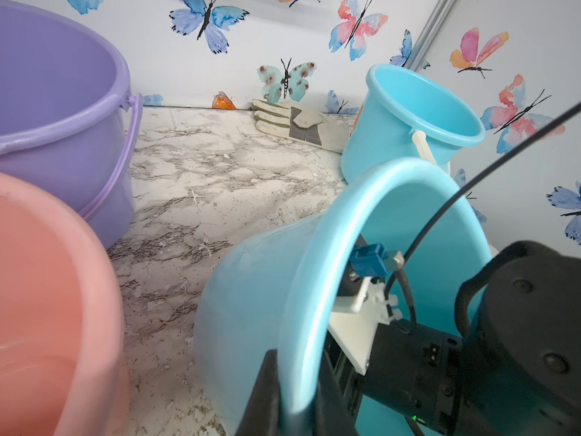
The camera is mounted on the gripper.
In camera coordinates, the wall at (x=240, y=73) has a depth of 54 cm.
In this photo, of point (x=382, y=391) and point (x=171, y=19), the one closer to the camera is point (x=382, y=391).
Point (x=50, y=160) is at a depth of 18 cm.
